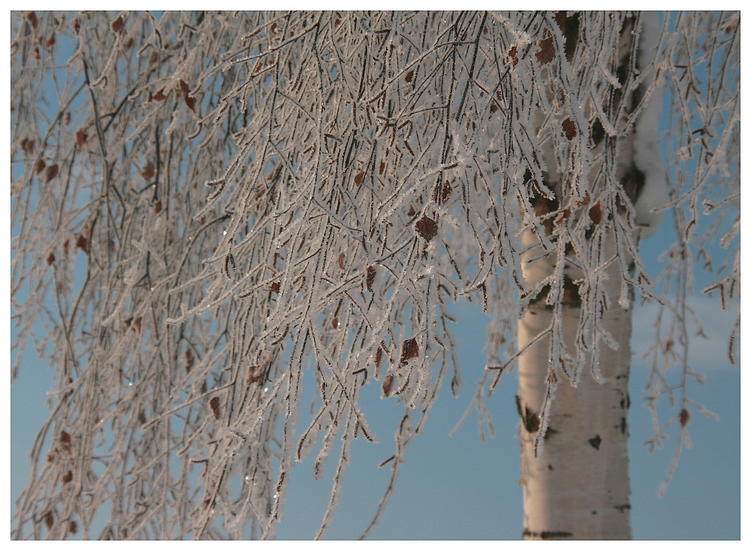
Prompt: Okay, and how long is the black marking on bark near (547, 534)? Use a full sentence.
Response: End to end, the black marking on bark near (547, 534) spans about 0.3 feet.

